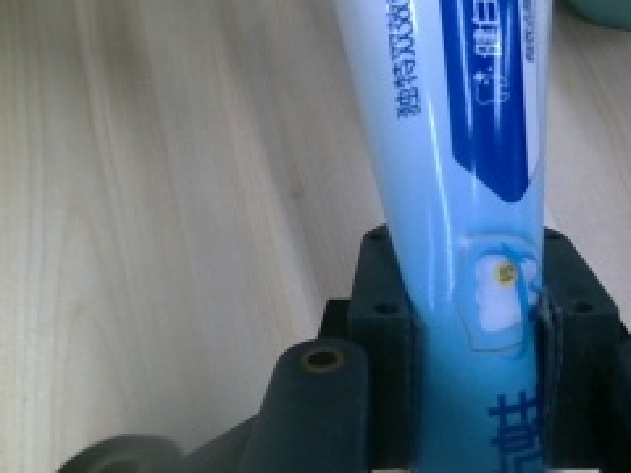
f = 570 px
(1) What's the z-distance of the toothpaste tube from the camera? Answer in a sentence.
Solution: The toothpaste tube sits about 2.7 in away.
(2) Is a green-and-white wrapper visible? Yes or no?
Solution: No.
